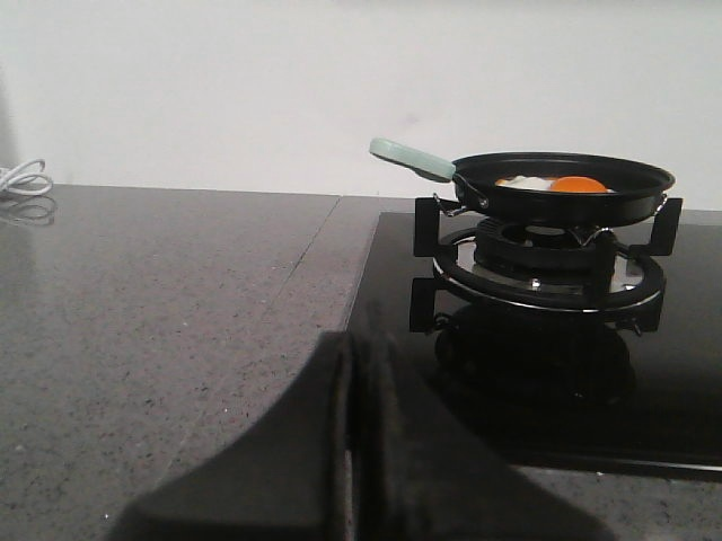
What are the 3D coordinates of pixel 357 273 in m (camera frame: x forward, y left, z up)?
(0.474, 0.004, -0.024)

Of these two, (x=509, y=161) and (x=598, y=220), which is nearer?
(x=598, y=220)

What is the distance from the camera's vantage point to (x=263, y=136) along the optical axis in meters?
0.738

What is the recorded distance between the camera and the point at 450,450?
0.241 feet

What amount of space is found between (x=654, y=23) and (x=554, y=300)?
0.439 m

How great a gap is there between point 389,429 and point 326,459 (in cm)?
1.4

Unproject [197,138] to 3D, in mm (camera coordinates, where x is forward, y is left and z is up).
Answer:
(748, 221, 145)

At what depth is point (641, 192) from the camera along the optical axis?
1.190 feet

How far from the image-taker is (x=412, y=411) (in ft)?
0.284

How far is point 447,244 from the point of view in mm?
476

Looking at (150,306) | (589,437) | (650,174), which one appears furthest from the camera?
(650,174)

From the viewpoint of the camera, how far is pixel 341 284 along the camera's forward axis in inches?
17.65

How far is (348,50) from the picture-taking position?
68.8cm

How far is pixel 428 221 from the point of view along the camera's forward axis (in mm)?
449

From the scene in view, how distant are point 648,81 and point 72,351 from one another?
2.175 feet

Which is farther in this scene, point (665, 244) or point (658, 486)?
point (665, 244)

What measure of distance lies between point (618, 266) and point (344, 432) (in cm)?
42.3

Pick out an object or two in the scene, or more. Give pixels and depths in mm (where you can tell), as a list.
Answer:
- egg [557, 185]
- counter [158, 294]: 422 mm
